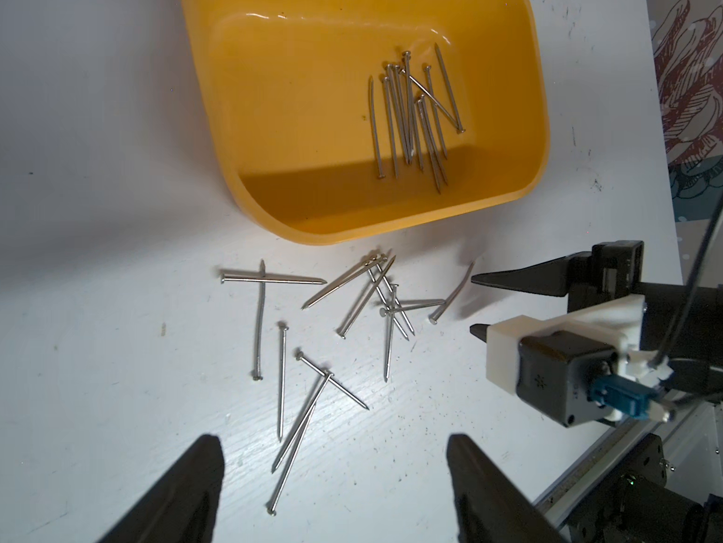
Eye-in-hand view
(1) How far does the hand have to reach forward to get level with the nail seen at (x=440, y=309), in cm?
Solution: 17.2 centimeters ahead.
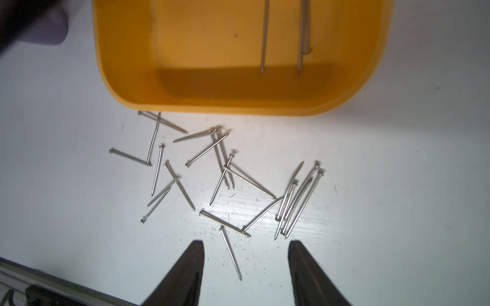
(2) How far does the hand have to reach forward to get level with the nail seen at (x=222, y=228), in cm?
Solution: 9.7 centimeters ahead.
